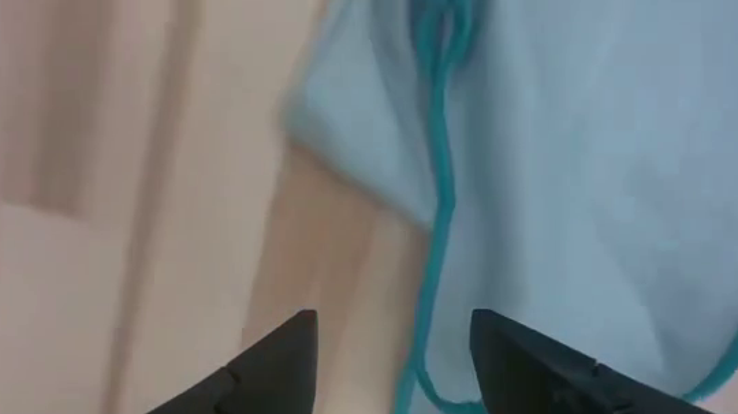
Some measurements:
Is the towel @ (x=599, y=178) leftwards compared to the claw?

no

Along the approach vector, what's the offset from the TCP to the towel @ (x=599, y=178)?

6.7 cm

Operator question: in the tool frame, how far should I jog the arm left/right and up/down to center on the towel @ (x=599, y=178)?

right: 8.0 cm, up: 2.2 cm

